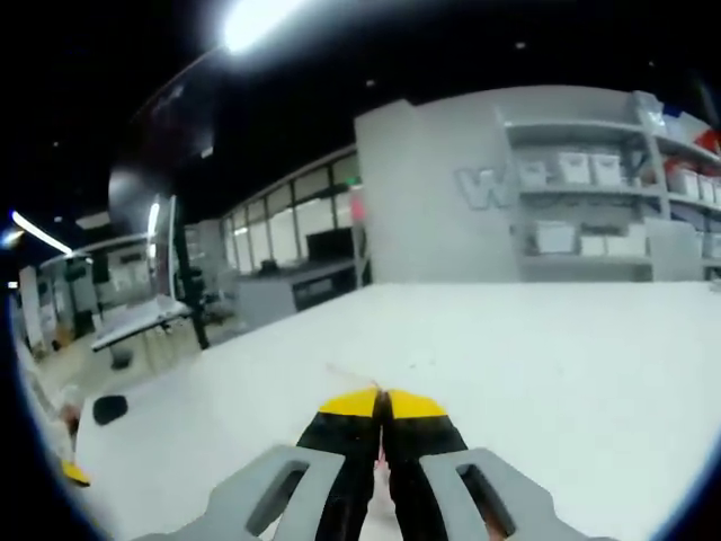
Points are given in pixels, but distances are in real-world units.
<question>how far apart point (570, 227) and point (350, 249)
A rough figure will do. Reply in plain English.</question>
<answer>Measured point to point, point (570, 227) and point (350, 249) are 2.6 m apart.</answer>
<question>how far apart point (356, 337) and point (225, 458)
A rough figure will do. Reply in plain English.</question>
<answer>Measured point to point, point (356, 337) and point (225, 458) are 0.4 m apart.</answer>
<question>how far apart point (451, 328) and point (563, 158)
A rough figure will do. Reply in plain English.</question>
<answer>Measured point to point, point (451, 328) and point (563, 158) are 2.1 m apart.</answer>
